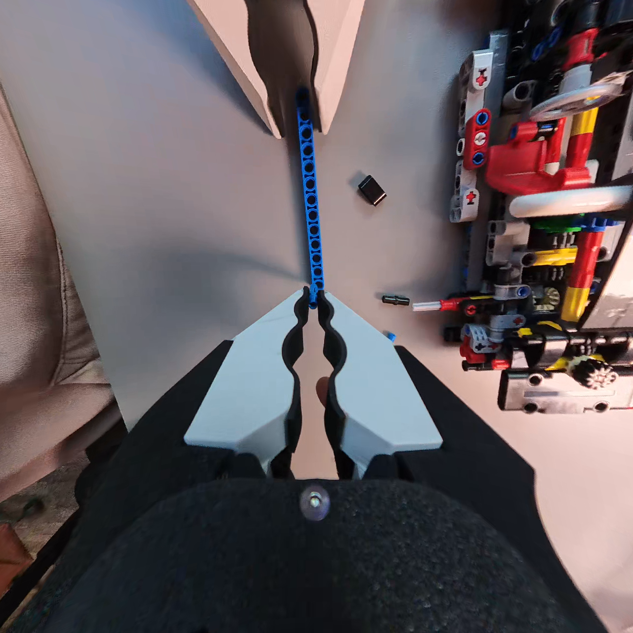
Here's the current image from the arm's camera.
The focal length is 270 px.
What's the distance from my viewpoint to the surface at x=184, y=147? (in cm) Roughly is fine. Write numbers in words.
Fifteen centimetres
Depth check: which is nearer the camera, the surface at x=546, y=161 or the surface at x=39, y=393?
The surface at x=546, y=161
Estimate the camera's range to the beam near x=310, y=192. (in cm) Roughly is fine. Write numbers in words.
Fifteen centimetres
